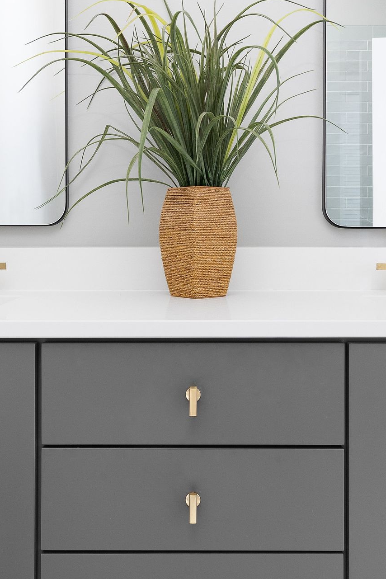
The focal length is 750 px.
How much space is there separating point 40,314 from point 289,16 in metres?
0.88

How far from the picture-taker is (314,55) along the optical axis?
1.64 meters

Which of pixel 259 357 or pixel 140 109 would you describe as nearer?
pixel 259 357

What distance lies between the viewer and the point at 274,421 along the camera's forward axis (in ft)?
3.96

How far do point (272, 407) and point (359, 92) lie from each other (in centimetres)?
80

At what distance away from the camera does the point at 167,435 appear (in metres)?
1.21

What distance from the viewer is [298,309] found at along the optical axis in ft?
4.45

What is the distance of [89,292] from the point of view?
1662mm

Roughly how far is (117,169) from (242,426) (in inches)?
28.4

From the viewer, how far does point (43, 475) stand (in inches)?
47.9

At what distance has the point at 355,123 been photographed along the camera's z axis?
164 cm

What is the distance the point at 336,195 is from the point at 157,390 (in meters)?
0.70

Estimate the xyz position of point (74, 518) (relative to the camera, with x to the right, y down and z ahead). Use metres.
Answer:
(-0.19, 0.36, 1.22)

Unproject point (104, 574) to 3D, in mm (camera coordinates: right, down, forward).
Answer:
(-140, 446, 1221)

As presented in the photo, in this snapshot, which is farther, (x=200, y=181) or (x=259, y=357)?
(x=200, y=181)

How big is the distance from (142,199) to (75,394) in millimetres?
600

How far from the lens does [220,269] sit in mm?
1516

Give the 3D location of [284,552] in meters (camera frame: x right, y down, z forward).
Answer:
(0.14, 0.41, 1.22)

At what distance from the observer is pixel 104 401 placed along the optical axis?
121cm

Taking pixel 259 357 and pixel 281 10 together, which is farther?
pixel 281 10

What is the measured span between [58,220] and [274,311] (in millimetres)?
604
